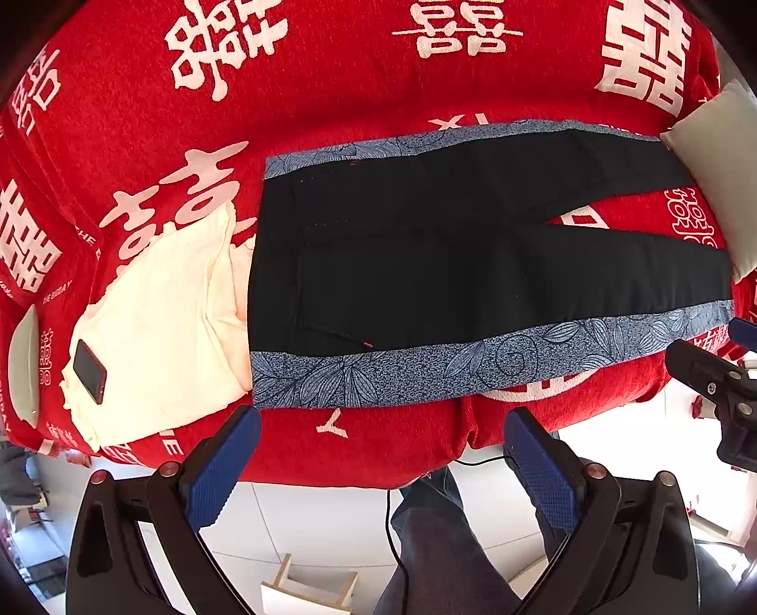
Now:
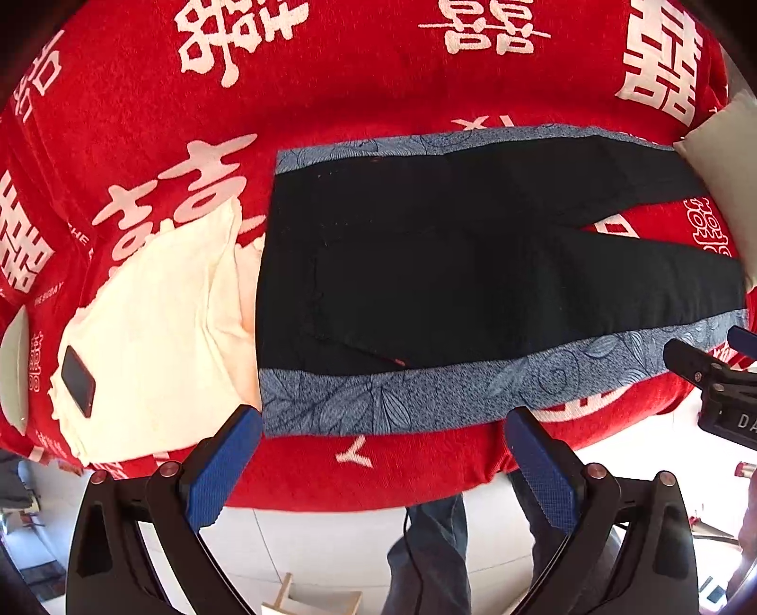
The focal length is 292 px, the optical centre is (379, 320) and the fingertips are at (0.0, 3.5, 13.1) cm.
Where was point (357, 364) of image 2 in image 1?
[333, 347]
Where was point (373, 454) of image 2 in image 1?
[348, 426]
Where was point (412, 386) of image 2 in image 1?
[378, 365]
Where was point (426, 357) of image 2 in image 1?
[391, 340]
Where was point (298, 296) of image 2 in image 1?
[283, 289]
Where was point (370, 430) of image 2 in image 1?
[343, 403]
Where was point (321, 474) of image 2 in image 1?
[305, 445]
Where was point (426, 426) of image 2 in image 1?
[391, 400]
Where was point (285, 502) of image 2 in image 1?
[276, 474]
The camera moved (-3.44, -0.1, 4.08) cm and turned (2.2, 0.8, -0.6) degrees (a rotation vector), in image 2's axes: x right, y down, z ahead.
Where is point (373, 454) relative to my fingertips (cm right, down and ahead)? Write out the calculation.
In image 1: (348, 426)
Lens distortion: small
Corrected for the turn = (348, 426) rotated by (-2.2, -0.8, 0.6) degrees = (342, 439)
Disparity in x = 342 - 373 = -31 px
Pixels from centre = 342 - 379 = -37 px
Depth = (focal length · move right - pixels from centre · move ahead) / disparity = (292 · (-3.44) - (-37) · 4.08) / (-31) = (-1004.48 - (-150.96)) / (-31) = -853.52 / (-31) = 27.5 cm
Right of the camera ≈ -0.6 cm
Down from the camera ≈ 13.6 cm
From the fingertips = (right, down, depth) - fingertips = (-0.6, 13.6, 27.5) - (0.0, 3.5, 13.1) = (-0.6, 10.1, 14.4) cm
Would the fingertips close on that exact spot? no
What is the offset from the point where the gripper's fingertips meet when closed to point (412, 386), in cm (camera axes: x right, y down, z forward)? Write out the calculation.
In image 1: (378, 365)
Lens distortion: small
Corrected for the turn = (378, 365) rotated by (-2.2, -0.8, 0.6) degrees = (373, 377)
Disparity in x = 373 - 412 = -39 px
Pixels from centre = 373 - 379 = -6 px
Depth = (focal length · move right - pixels from centre · move ahead) / disparity = (292 · (-3.44) - (-6) · 4.08) / (-39) = (-1004.48 - (-24.48)) / (-39) = -980 / (-39) = 25.1 cm
Right of the camera ≈ 2.9 cm
Down from the camera ≈ 5.8 cm
From the fingertips = (right, down, depth) - fingertips = (2.9, 5.8, 25.1) - (0.0, 3.5, 13.1) = (2.9, 2.3, 12.0) cm
Would the fingertips close on that exact spot? no
